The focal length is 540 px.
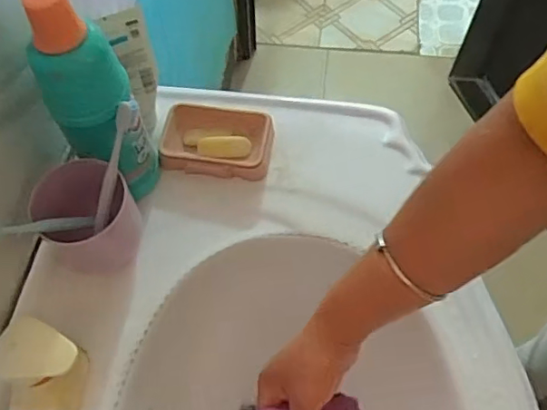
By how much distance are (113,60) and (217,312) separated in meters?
0.286

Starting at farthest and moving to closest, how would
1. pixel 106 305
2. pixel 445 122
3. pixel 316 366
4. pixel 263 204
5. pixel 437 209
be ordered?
pixel 445 122 → pixel 263 204 → pixel 106 305 → pixel 316 366 → pixel 437 209

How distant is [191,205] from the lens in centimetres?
57.9

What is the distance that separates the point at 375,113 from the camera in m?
0.619

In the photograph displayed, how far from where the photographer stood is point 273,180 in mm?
587

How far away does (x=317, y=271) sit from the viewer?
58.0 centimetres

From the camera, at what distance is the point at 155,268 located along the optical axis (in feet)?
1.764

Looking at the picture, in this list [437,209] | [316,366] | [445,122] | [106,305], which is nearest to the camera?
[437,209]

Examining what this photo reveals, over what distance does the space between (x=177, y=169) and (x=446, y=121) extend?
1186 mm

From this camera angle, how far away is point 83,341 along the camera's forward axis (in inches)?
20.04

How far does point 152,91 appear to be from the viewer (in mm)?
576

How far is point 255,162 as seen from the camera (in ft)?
1.862

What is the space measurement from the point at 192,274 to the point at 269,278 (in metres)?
0.083

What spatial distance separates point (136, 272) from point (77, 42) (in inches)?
9.09

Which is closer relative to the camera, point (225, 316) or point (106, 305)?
point (106, 305)

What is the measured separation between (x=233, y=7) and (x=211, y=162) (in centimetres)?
96.6

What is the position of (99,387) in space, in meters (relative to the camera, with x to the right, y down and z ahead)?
(-0.164, 0.172, 0.508)

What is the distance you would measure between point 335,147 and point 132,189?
0.751 ft

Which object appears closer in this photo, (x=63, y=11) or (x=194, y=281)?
(x=63, y=11)

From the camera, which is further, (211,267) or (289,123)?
(289,123)

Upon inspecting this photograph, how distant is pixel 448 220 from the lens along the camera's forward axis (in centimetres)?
37.3

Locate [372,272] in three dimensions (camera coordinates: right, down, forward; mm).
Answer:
(77, 53, 431)

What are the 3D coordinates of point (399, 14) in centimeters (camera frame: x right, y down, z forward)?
(38.7, -58.6, 165.3)
